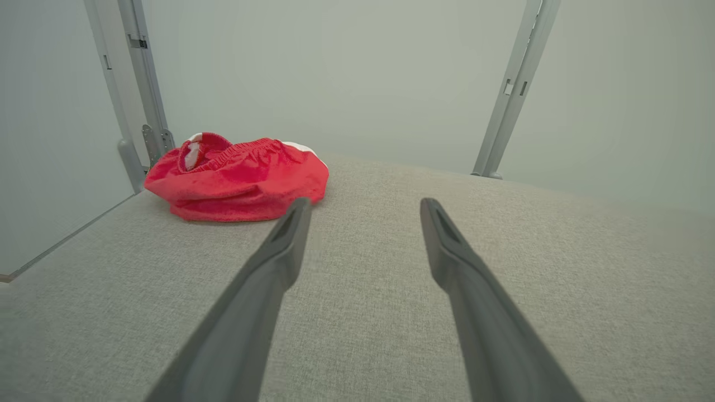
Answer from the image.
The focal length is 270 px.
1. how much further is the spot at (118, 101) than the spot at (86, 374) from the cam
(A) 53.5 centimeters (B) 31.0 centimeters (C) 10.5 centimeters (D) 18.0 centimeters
A
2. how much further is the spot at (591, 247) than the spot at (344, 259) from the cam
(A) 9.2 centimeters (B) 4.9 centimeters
B
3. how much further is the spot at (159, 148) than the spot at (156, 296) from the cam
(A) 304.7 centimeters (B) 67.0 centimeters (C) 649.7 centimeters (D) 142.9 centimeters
B
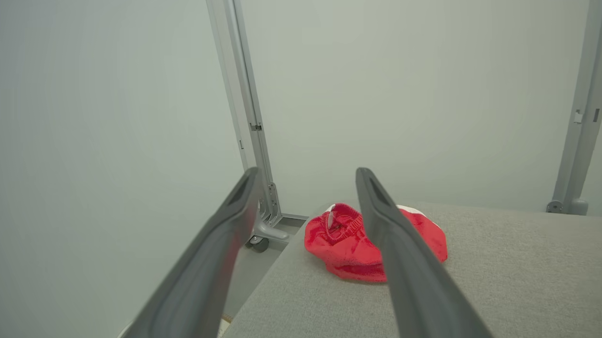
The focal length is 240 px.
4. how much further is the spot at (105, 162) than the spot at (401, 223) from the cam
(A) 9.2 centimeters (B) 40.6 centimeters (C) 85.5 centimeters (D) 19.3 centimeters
B
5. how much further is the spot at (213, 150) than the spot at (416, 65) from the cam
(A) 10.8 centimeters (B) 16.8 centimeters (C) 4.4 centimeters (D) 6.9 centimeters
A
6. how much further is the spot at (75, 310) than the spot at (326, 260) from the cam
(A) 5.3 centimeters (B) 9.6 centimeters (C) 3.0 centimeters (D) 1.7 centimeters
B
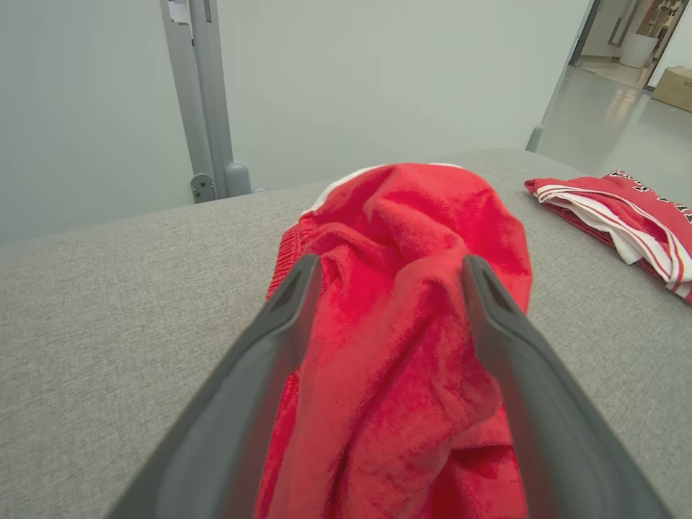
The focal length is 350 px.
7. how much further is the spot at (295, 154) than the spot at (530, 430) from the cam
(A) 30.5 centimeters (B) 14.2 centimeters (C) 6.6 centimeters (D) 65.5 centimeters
D
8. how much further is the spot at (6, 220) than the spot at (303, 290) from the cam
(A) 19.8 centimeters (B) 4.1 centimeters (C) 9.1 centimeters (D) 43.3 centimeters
D
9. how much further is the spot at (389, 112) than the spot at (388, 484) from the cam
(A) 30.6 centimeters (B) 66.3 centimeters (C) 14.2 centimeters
B
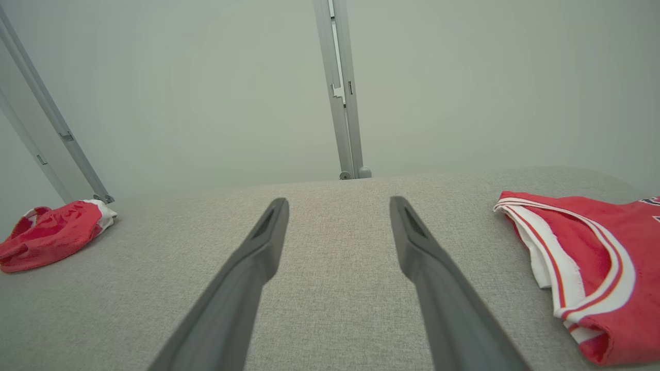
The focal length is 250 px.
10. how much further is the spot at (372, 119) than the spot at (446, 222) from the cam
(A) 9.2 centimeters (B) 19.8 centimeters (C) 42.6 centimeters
C
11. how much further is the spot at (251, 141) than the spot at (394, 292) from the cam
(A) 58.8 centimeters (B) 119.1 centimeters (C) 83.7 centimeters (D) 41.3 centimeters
A
